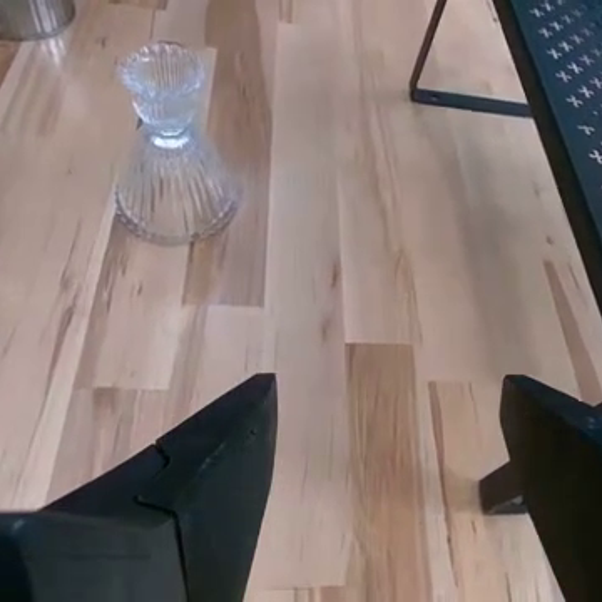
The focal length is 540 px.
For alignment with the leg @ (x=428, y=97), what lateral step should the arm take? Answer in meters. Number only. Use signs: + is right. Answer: +0.06
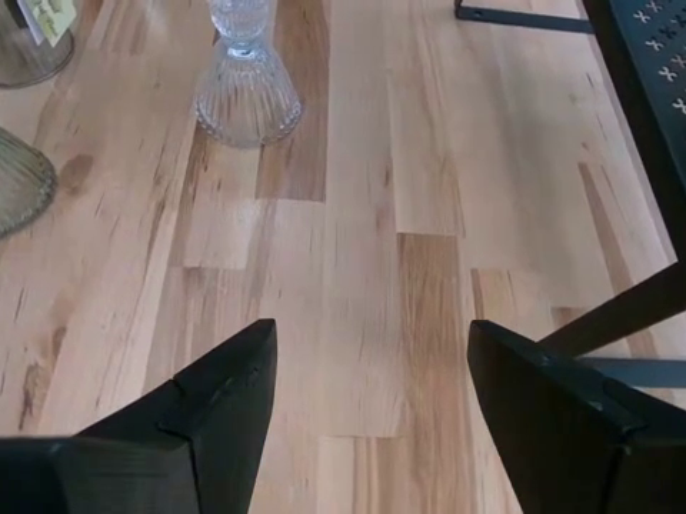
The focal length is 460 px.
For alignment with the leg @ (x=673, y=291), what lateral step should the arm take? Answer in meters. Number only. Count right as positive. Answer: +0.10
